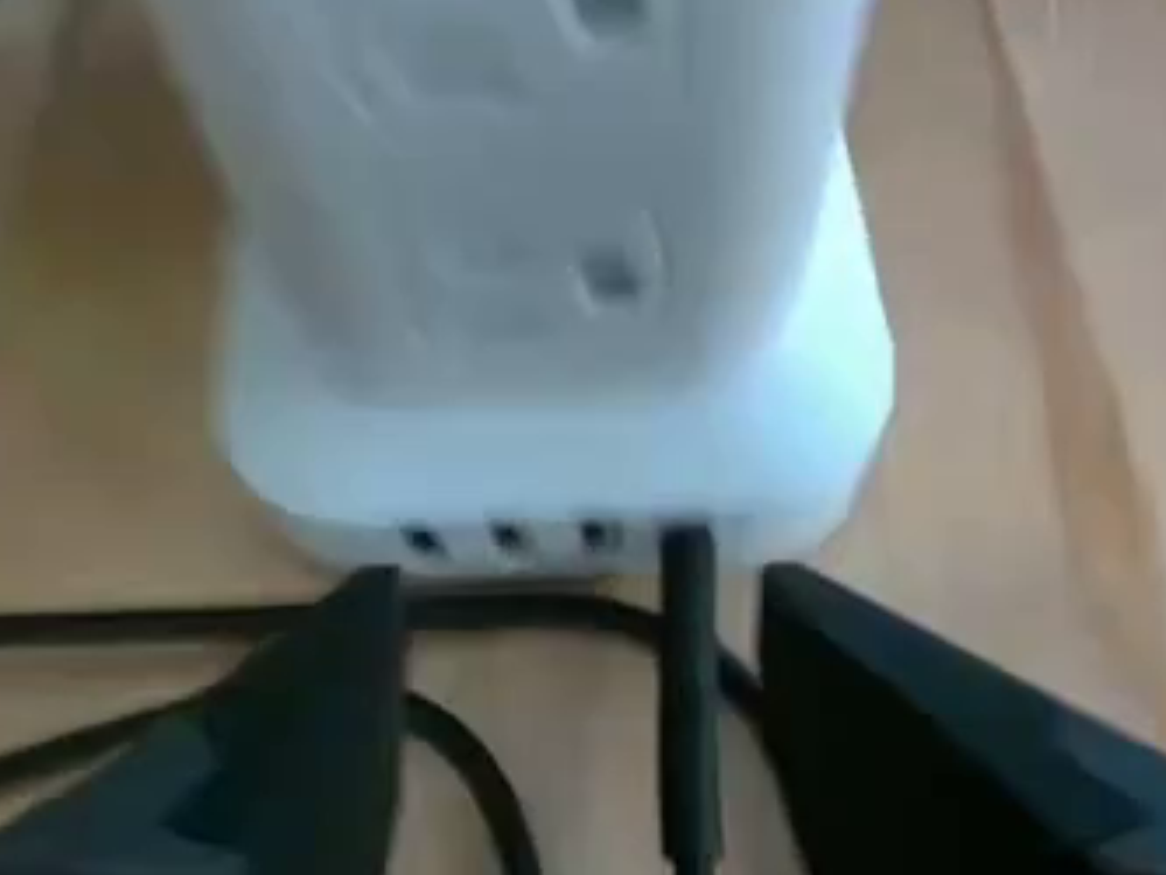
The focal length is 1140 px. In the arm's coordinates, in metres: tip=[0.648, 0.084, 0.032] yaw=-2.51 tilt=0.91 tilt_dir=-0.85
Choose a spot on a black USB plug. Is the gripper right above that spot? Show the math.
Black USB plug: pixel (684, 568)
Spot straight below the gripper: (604, 717)
Offset right in the image ≈ 0.010 m
Offset up in the image ≈ 0.012 m
Image right, in the arm's axes = (cos(yaw), sin(yaw)) = (cos(-2.51), sin(-2.51)) = (-0.807, -0.590)
Image up, in the arm's axes = (-sin(yaw), cos(yaw)) = (0.590, -0.807)
Move = offset right × image right + offset up × image up = 0.010 × (-0.807, -0.590) + 0.012 × (0.590, -0.807) = (-0.001, -0.016) m
Goal = tip + move = (0.648, 0.084) + (-0.001, -0.016) = (0.647, 0.068) m
Length of the move = √((-0.001)² + (-0.016)²) = 0.016 m
Lined up (within 0.02 m)? 0.016 < 0.02, so yes
